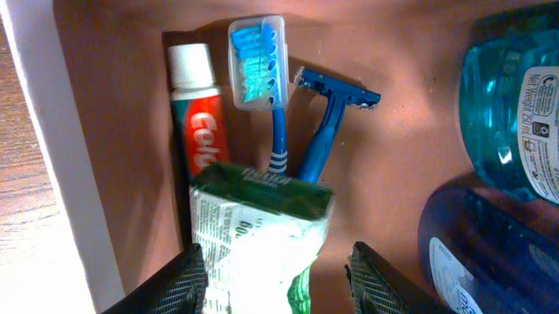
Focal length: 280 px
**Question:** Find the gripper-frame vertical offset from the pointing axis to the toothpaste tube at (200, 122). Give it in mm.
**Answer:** up by 27

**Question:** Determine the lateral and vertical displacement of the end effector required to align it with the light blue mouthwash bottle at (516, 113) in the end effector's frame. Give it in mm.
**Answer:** right by 98, up by 38

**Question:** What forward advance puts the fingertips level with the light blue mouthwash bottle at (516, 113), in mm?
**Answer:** 41

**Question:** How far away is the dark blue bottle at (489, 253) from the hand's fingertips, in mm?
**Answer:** 103

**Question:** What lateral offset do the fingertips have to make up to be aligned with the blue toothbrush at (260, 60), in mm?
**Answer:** left by 8

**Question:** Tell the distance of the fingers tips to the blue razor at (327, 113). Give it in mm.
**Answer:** 82

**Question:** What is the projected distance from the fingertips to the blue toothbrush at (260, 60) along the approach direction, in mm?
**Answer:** 62

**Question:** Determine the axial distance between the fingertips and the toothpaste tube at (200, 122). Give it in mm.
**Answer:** 60

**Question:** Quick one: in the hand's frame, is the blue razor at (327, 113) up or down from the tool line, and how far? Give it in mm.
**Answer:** up by 28

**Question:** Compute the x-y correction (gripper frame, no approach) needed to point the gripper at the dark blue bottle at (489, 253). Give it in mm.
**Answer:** right by 97, down by 24

